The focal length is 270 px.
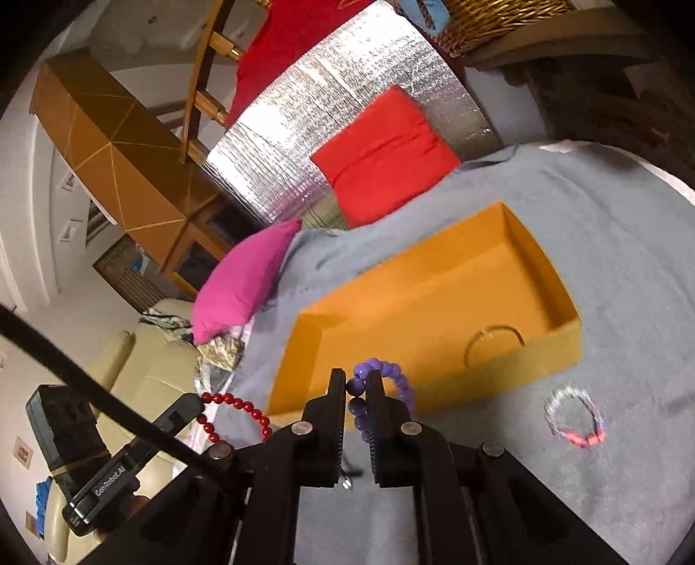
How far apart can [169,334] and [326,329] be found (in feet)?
2.87

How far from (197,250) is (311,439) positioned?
1.14m

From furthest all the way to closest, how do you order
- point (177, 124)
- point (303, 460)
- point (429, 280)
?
point (177, 124) > point (429, 280) > point (303, 460)

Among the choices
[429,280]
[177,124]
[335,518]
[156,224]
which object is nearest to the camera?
[335,518]

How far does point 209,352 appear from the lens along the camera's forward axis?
0.79 m

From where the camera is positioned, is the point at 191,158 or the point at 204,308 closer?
the point at 204,308

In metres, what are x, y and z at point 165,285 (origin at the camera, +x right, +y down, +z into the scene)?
(-3.260, -0.363, 3.821)

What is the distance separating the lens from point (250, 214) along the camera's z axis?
1059 mm

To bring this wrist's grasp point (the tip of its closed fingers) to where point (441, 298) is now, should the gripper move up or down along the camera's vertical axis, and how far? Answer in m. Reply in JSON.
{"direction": "up", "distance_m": 0.046}

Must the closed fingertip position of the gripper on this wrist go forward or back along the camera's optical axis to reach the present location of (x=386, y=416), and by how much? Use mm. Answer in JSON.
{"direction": "back", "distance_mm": 42}

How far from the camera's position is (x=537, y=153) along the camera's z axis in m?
0.37

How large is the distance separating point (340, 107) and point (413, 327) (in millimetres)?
815

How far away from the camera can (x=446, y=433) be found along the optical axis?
212 mm

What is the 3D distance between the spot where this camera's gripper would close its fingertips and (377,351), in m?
0.22

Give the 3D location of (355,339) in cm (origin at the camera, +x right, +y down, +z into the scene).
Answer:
(0.5, 5.0, 39.9)

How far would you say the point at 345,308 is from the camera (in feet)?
1.42

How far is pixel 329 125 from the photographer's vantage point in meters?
0.78

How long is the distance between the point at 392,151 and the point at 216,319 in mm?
687

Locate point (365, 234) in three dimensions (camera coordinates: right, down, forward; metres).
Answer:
(0.032, -0.184, 0.663)

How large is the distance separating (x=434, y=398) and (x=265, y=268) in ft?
1.85

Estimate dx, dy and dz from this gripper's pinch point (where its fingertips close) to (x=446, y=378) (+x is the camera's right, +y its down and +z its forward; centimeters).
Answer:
(7.1, 1.9, 6.1)

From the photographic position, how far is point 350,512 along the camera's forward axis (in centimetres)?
21.2

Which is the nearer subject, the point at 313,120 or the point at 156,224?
the point at 313,120

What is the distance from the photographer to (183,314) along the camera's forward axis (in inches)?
40.18

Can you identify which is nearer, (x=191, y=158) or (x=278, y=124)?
(x=278, y=124)

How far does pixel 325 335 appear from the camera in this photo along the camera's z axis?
0.47 metres

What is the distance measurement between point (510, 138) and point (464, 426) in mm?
989
